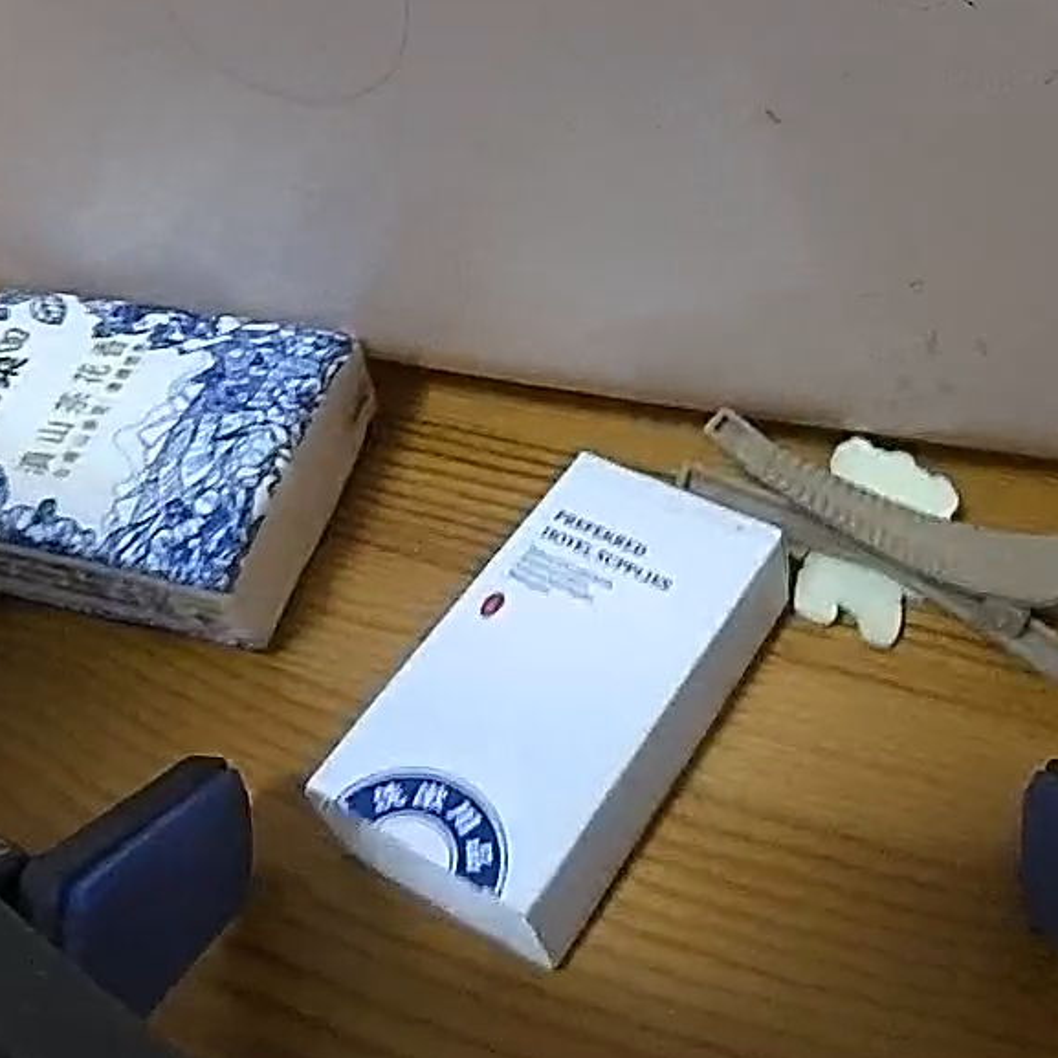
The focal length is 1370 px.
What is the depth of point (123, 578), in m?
0.166
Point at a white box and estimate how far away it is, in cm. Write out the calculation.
Position in the image: (527, 743)
Edges: (443, 617), (682, 767)
Size in the image = √((682 - 443)² + (767 - 617)²) = 282 px
True size ≈ 3.4 cm
Depth = focal length × true size / size in the image = 1370 × 3.4 / 282 = 16.5 cm
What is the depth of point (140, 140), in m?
0.173
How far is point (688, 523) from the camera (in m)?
0.172
